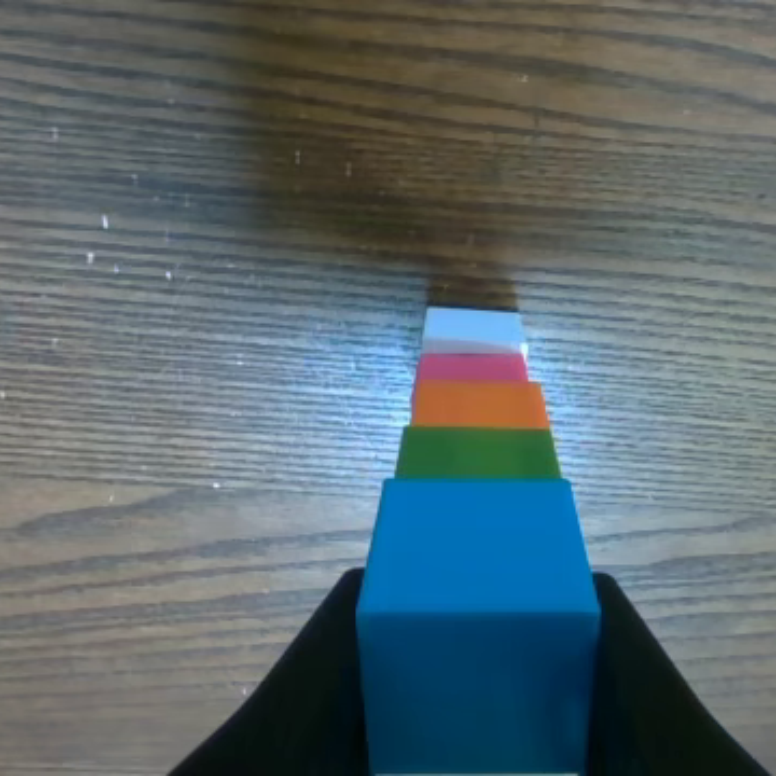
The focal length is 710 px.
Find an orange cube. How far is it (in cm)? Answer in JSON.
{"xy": [455, 402], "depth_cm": 12.8}
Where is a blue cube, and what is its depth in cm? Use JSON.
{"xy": [479, 611], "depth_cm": 7.5}
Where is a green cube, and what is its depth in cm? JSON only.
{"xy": [445, 453], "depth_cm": 10.8}
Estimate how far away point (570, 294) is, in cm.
19.5
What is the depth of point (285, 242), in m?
0.188
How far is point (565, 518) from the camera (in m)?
0.090
